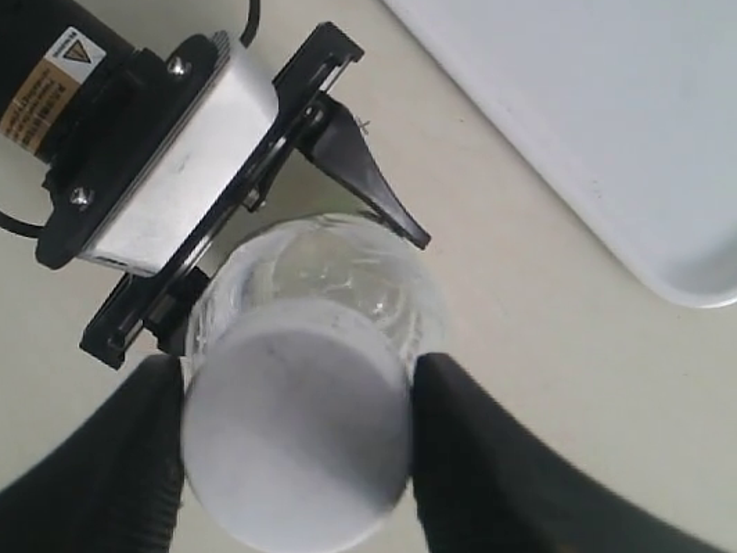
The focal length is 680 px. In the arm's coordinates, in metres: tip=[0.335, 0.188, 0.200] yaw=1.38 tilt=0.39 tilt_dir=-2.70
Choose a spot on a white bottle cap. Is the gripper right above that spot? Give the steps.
White bottle cap: at (298, 415)
Where the gripper would land: (300, 408)
Error right in the picture: about 0.001 m
Error up in the picture: about 0.003 m
Picture right, in the arm's axes = (cos(yaw), sin(yaw)) = (cos(1.38), sin(1.38)) = (0.190, 0.982)
Picture up, in the arm's axes = (-sin(yaw), cos(yaw)) = (-0.982, 0.190)
Move = error right * picture right + error up * picture up = 0.001 * (0.190, 0.982) + 0.003 * (-0.982, 0.190) = (-0.003, 0.002) m
Goal = tip + move = (0.335, 0.188) + (-0.003, 0.002) = (0.332, 0.190) m
Length of the move = sqrt((-0.003)^2 + 0.002^2) = 0.004 m
Lined up (within 0.02 m)? 0.004 < 0.02, so yes
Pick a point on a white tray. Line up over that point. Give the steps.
White tray: at (585, 27)
Where the gripper would land: (300, 408)
Error right in the picture: about 0.084 m
Error up in the picture: about 0.115 m
Picture right, in the arm's axes = (cos(yaw), sin(yaw)) = (cos(1.38), sin(1.38)) = (0.190, 0.982)
Picture up, in the arm's axes = (-sin(yaw), cos(yaw)) = (-0.982, 0.190)
Move = error right * picture right + error up * picture up = 0.084 * (0.190, 0.982) + 0.115 * (-0.982, 0.190) = (-0.097, 0.104) m
Goal = tip + move = (0.335, 0.188) + (-0.097, 0.104) = (0.238, 0.292) m
Length of the move = sqrt((-0.097)^2 + 0.104^2) = 0.142 m
Lined up already (within 0.02 m)? 0.142 >= 0.02, so no
